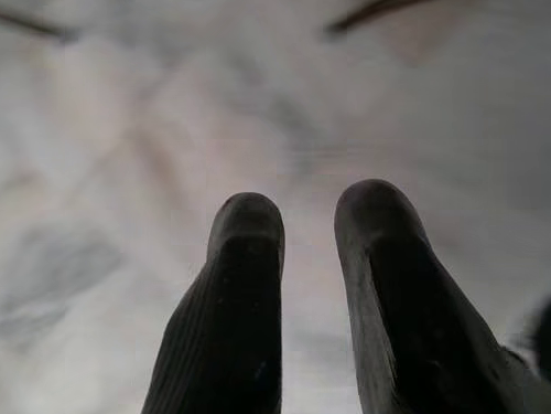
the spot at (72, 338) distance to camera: 0.791 m
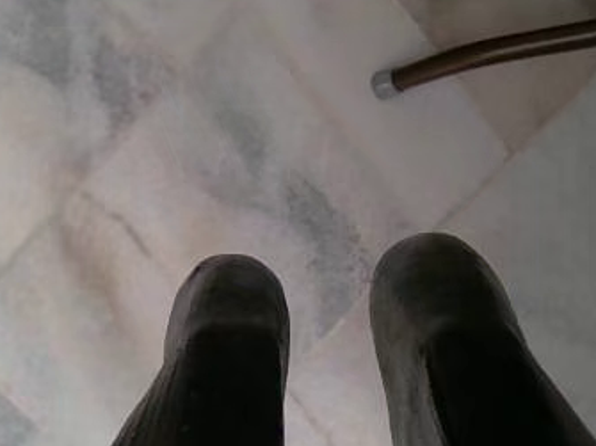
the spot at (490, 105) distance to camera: 0.714 m
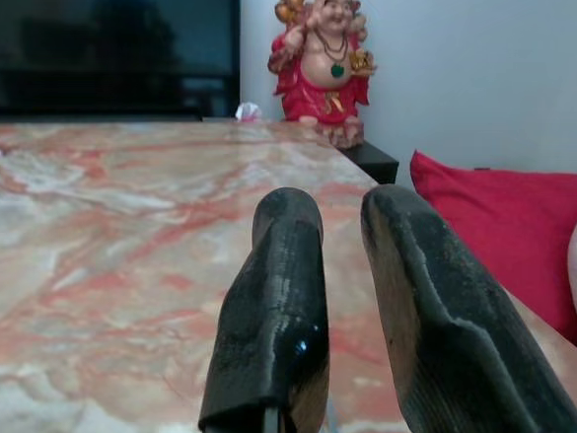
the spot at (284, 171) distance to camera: 0.569 m
